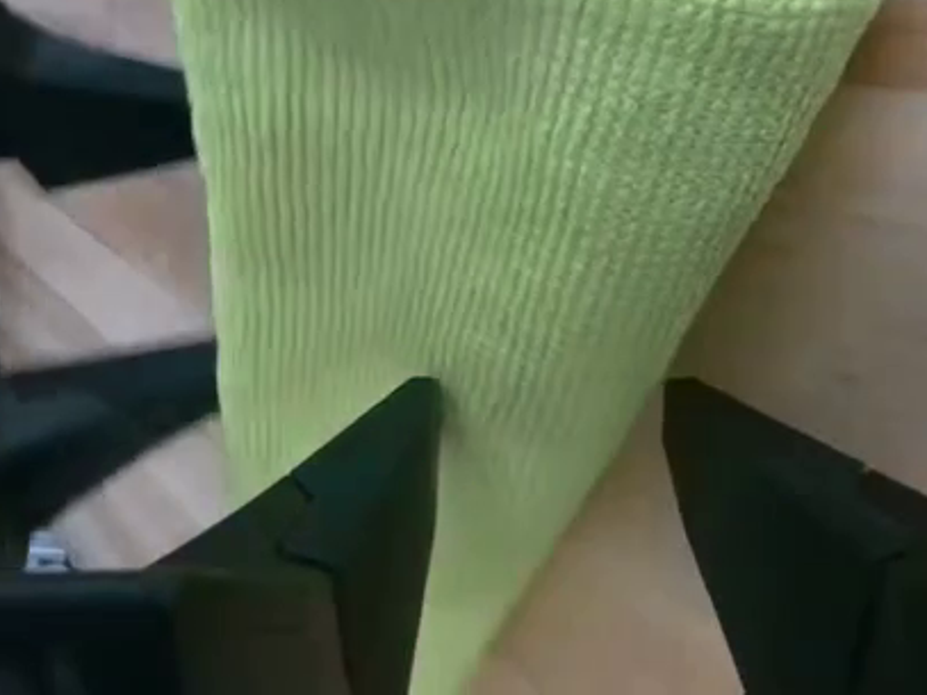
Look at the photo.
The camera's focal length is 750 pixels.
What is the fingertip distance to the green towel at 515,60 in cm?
5.0
